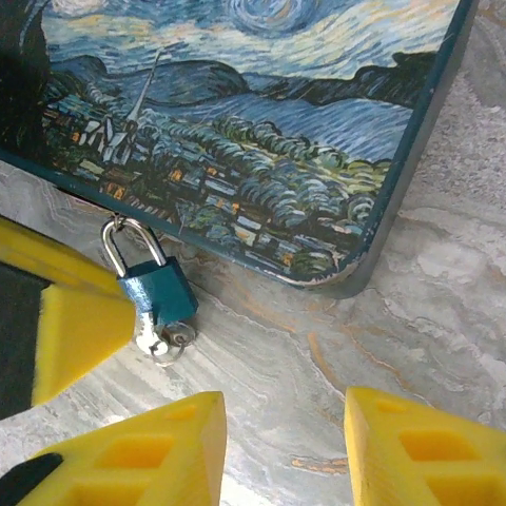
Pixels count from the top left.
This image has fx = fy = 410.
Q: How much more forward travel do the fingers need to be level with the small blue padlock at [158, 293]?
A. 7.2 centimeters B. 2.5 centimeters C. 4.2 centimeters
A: A
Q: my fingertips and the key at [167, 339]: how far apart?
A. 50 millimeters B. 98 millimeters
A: B
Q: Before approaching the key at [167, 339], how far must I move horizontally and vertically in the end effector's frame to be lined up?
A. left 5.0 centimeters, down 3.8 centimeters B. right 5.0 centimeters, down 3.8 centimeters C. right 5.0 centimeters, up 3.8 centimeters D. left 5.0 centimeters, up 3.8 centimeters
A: A
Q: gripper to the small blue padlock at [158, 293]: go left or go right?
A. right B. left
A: B
